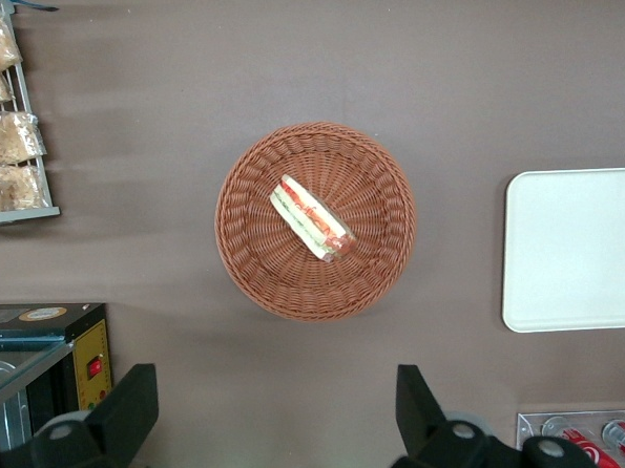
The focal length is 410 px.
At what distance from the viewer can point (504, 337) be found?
25.95 inches

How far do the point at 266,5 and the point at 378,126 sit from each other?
0.23 metres

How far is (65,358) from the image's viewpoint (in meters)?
0.53

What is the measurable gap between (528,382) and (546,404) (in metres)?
0.05

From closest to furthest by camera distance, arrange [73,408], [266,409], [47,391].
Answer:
[47,391] < [73,408] < [266,409]

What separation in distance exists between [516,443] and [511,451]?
78.8 cm

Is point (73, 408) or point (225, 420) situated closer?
point (73, 408)

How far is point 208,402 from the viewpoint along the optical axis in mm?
658

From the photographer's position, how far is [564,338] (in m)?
0.66

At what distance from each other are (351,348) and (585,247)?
401 mm

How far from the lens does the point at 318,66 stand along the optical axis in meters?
0.59

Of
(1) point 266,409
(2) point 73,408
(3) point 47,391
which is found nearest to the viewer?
(3) point 47,391

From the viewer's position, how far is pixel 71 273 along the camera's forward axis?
24.51 inches

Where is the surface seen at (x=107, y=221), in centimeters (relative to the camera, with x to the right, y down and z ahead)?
(-31.1, -1.8, 61.4)

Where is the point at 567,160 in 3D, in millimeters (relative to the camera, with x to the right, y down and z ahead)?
(387, -112, 618)

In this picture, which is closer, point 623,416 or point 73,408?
point 73,408

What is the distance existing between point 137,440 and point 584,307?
2.373ft

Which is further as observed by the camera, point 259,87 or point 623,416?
point 623,416

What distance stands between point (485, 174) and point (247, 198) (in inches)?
14.18

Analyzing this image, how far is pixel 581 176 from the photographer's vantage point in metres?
0.62

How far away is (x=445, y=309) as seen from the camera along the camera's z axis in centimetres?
64.9

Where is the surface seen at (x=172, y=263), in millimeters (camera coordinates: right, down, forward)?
(-216, 46, 627)

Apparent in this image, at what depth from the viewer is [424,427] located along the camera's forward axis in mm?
109
